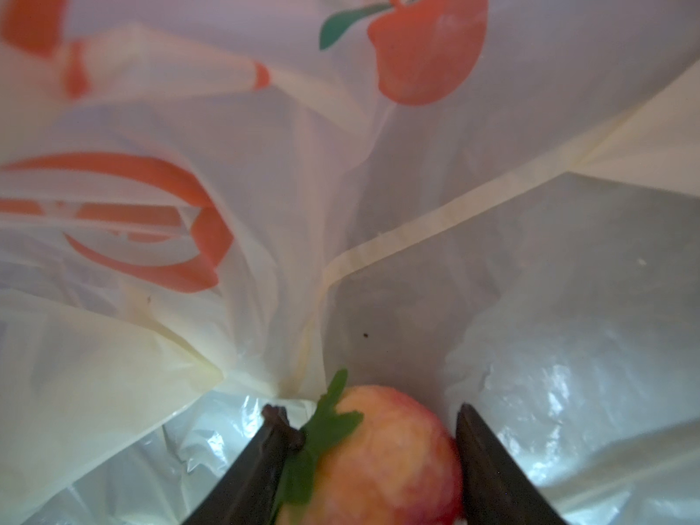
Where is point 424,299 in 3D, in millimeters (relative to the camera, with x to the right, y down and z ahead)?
(29, 13, 112)

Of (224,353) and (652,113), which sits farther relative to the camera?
(224,353)

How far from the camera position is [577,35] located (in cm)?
9.3

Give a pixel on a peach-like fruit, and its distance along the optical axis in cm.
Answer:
(390,458), 7.5 cm

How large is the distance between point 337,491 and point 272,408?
31 mm

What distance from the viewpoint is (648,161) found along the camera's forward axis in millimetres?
92

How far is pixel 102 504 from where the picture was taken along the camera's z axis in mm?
155

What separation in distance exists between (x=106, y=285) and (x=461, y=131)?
0.552ft

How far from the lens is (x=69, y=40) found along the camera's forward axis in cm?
13.8

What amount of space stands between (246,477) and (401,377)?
65 millimetres

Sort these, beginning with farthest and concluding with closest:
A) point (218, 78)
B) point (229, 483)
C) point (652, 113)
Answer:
point (218, 78), point (652, 113), point (229, 483)

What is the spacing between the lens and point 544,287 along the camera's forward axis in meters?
0.102

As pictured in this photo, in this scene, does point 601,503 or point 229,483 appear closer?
point 229,483

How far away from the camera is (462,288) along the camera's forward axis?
0.109 metres

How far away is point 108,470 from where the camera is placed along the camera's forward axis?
0.152 metres

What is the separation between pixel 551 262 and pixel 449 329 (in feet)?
0.141

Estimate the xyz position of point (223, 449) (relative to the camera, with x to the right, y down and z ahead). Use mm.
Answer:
(-55, 78, 137)

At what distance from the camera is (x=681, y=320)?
0.306 ft
